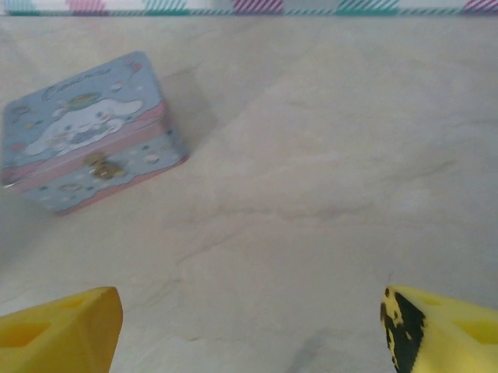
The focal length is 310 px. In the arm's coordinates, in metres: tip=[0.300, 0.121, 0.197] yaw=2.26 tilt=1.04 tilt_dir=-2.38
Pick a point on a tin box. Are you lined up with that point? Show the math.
Tin box: pixel (85, 137)
Going straight down, the gripper lands at: (280, 352)
Gap right in the picture ≈ -0.176 m
Gap up in the picture ≈ 0.185 m
Picture right, in the arm's axes = (cos(yaw), sin(yaw)) = (cos(2.26), sin(2.26)) = (-0.636, 0.772)
Picture up, in the arm's axes = (-sin(yaw), cos(yaw)) = (-0.772, -0.636)
Move = gap right * picture right + gap up * picture up = -0.176 * (-0.636, 0.772) + 0.185 * (-0.772, -0.636) = (-0.031, -0.254) m
Target = tip + move = (0.300, 0.121) + (-0.031, -0.254) = (0.269, -0.133) m
Distance to move = sqrt((-0.031)^2 + (-0.254)^2) = 0.256 m
Lined up (within 0.02 m)? 0.256 >= 0.02, so no
